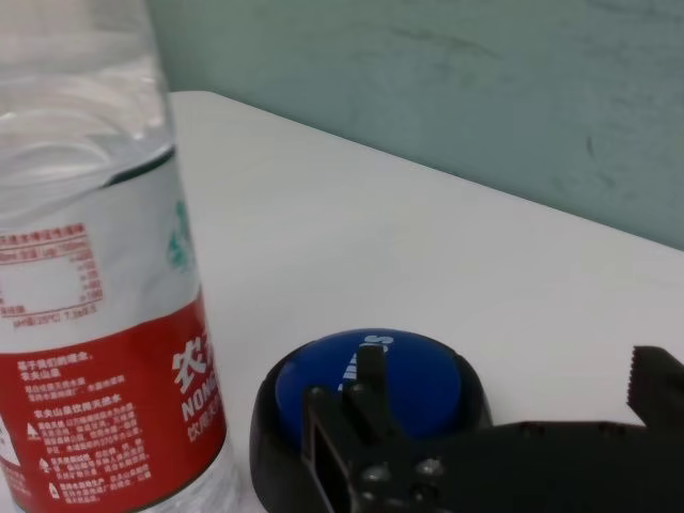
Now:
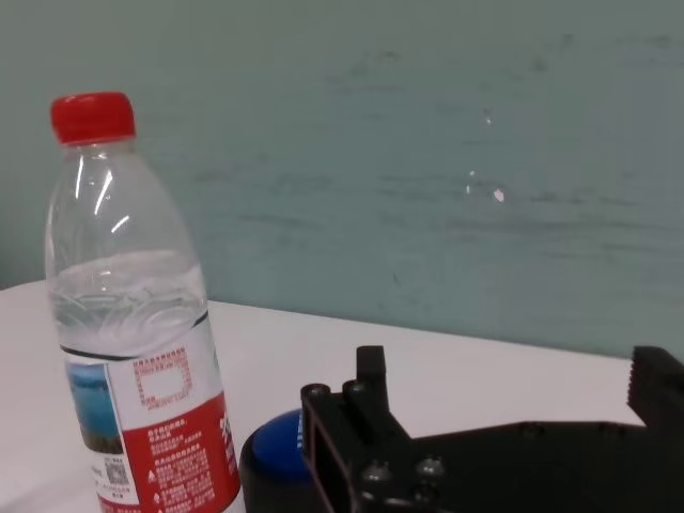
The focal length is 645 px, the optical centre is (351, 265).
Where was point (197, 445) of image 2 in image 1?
[114, 396]
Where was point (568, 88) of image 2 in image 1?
out of view
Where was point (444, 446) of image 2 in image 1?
on the gripper
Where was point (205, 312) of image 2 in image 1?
[150, 161]
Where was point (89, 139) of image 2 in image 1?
out of view
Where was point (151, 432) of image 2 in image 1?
[23, 364]
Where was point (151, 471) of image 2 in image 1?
[30, 425]
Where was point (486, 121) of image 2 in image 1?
out of view
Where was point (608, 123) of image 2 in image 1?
out of view
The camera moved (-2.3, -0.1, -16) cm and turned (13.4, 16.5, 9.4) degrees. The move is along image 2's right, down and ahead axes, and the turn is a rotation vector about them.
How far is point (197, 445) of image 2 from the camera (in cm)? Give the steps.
In image 1: (114, 396)
Lens distortion: small
Without the rotation = (114, 396) rotated by (-13.4, -16.5, -9.4) degrees = (-120, 672)
Disparity in x = -120 − 197 = -317 px
Pixels from centre = -120 − 351 = -471 px
Depth = (focal length × move right − pixels from centre × move ahead) ÷ disparity = (645 × (-2.3) − (-471) × (-16)) ÷ (-317) = (-1483.5 − 7536) ÷ (-317) = -9019.5 ÷ (-317) = 28.5 cm
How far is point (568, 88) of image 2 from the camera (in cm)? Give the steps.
In image 1: out of view, so can't triangulate
Estimated depth ≈ 45.3 cm
